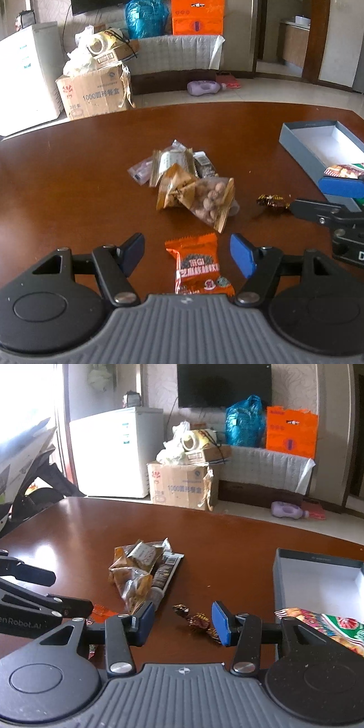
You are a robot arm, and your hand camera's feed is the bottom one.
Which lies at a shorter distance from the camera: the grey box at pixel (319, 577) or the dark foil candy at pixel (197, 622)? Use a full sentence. Of the grey box at pixel (319, 577) and the dark foil candy at pixel (197, 622), nearest the camera position is the dark foil candy.
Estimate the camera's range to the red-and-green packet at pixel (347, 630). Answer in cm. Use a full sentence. The red-and-green packet at pixel (347, 630) has a depth from the camera of 13.3 centimeters.
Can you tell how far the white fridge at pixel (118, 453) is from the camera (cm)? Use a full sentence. The image puts the white fridge at pixel (118, 453) at a depth of 171.1 centimeters.
